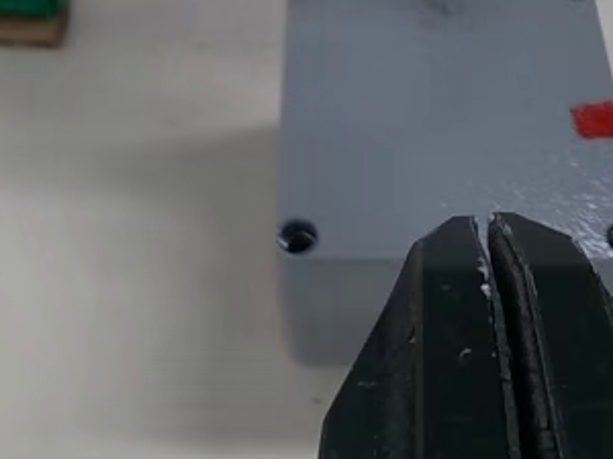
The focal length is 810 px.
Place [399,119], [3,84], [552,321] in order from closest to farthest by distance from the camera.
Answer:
1. [552,321]
2. [399,119]
3. [3,84]

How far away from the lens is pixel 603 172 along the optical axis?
16.0cm

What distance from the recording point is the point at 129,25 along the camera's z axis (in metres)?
0.25

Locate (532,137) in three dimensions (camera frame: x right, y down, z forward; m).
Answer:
(0.047, -0.019, 0.164)

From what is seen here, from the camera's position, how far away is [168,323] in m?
0.20

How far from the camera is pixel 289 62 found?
178 millimetres

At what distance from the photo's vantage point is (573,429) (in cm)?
6.0

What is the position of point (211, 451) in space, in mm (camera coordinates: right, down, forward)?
(-21, 50, 190)

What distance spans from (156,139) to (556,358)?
183mm

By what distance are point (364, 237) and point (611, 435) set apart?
9.6 cm

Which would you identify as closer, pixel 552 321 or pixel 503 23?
pixel 552 321

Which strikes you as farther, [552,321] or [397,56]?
[397,56]

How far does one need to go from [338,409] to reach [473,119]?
11.1 cm

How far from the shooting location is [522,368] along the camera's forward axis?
0.223 ft

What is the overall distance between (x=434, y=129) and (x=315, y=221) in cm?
3.3

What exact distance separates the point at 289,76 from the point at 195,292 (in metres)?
0.06

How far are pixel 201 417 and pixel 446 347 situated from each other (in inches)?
5.32

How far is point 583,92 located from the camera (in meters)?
0.17

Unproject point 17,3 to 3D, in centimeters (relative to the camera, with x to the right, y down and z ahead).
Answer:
(-8.3, -6.6, 24.0)

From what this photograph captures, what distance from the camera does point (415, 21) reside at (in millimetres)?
181

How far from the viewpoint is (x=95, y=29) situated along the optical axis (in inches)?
9.95

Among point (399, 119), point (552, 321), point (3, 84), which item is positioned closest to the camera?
point (552, 321)

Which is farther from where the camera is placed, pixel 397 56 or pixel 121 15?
pixel 121 15
